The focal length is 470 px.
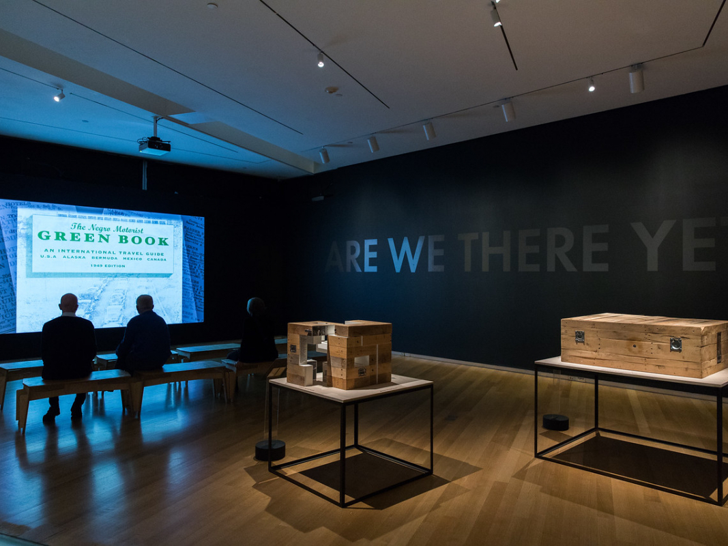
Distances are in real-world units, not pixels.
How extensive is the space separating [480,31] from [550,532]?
4.00 meters

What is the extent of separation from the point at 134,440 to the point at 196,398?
5.07 feet

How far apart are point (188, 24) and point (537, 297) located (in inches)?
216

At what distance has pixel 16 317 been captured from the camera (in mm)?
7733

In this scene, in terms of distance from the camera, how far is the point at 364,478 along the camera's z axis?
132 inches

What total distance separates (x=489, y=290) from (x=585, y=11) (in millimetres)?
4224

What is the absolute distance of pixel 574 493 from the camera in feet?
10.0

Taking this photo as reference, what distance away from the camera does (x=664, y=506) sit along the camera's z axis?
112 inches

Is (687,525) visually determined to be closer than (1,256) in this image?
Yes

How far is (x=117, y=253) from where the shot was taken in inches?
343

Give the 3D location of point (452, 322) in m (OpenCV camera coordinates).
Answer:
(1.48, 0.83, 7.80)

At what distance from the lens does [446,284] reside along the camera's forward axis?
7863mm

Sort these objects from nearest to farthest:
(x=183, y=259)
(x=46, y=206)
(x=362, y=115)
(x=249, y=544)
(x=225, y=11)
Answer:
(x=249, y=544), (x=225, y=11), (x=362, y=115), (x=46, y=206), (x=183, y=259)

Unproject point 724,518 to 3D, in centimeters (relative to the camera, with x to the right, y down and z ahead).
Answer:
(211, 144, 268)

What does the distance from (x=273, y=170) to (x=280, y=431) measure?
691 centimetres

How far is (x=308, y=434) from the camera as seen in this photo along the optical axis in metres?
4.33

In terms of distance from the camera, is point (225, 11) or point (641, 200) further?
point (641, 200)

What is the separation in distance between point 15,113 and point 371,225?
5.66m

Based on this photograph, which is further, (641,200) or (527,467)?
(641,200)

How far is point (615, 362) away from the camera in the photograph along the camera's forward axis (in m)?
3.39

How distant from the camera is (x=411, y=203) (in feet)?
27.6

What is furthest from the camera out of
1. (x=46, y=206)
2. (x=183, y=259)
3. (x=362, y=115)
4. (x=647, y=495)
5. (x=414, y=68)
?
(x=183, y=259)

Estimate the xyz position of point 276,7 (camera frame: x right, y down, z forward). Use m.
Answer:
(-0.72, -2.19, 3.90)
